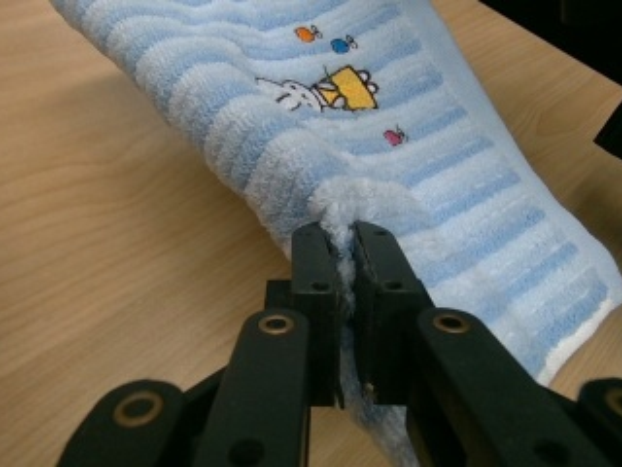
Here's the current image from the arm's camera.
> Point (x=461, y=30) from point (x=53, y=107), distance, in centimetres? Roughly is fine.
The distance is about 29 centimetres.
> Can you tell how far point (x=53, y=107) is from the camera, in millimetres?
Point (x=53, y=107) sits about 207 millimetres away.
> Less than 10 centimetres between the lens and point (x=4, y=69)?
no
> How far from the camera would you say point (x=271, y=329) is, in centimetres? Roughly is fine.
Looks like 7 centimetres.
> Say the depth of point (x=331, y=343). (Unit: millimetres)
About 78 millimetres.
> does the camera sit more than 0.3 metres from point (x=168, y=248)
no
